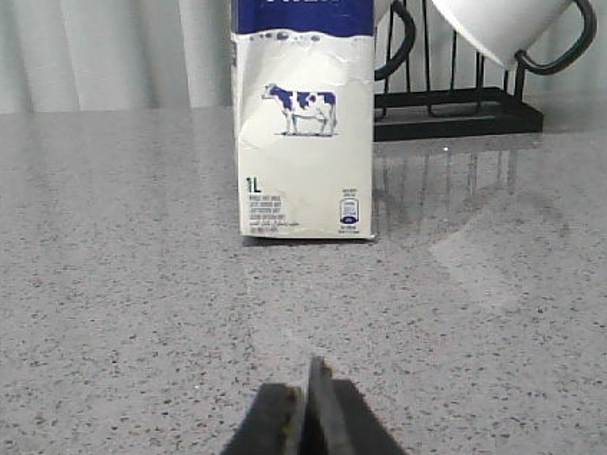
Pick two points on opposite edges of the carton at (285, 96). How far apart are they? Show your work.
Physical span ~ 7.2 cm
Opposite edges: (233, 96), (372, 96)
Apparent span = 372 - 233 = 139 px
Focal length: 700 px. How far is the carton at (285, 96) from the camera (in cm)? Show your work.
Distance = focal length * physical span / apparent span = 700 * 7.2 / 139 = 36.3 cm
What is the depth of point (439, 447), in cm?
23.4
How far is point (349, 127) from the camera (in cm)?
36.5
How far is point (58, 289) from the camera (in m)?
0.360
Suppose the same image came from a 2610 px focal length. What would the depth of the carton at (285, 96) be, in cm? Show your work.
Distance = focal length * physical span / apparent span = 2610 * 7.2 / 139 = 135.2 cm
